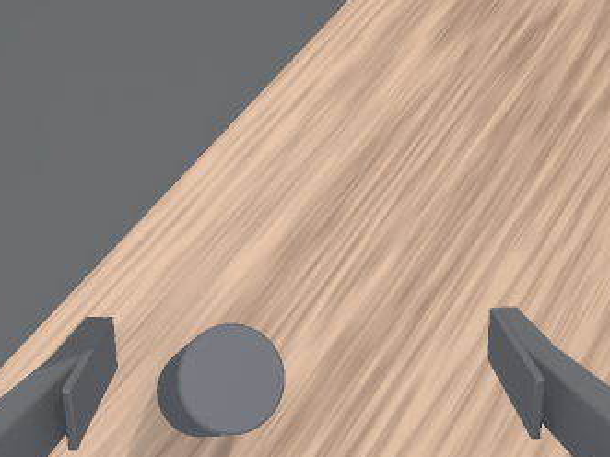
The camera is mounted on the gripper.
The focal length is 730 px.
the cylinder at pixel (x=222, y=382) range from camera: 9.9 in
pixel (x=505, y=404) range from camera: 13.8 in
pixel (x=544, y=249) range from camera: 15.0 in
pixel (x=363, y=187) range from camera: 14.1 in
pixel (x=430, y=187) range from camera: 14.6 in
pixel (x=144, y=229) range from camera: 12.6 in
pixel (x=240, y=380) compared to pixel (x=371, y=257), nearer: pixel (x=240, y=380)
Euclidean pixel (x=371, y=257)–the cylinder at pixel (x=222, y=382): 4.8 in
